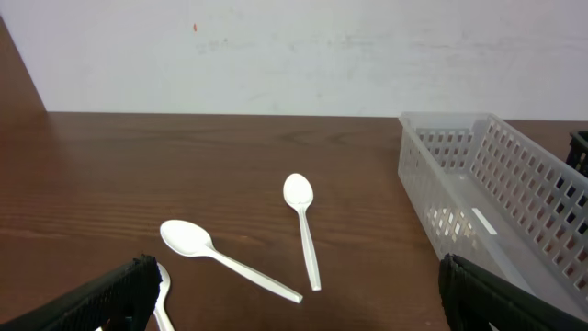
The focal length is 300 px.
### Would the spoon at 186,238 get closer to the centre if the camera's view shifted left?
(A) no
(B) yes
B

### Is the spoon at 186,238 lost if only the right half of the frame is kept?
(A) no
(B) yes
B

